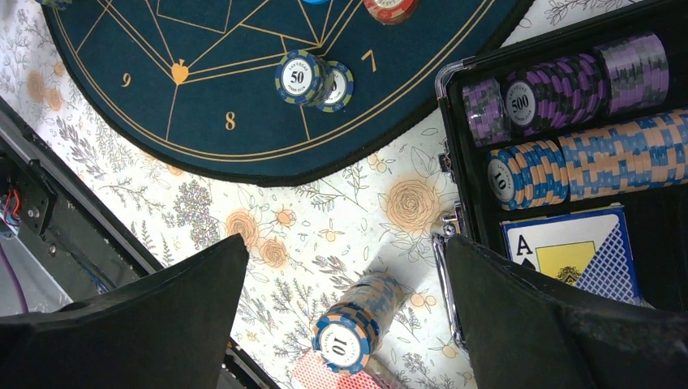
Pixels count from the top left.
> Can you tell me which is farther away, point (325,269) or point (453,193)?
point (325,269)
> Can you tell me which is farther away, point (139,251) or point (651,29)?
point (139,251)
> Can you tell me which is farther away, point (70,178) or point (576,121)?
point (70,178)
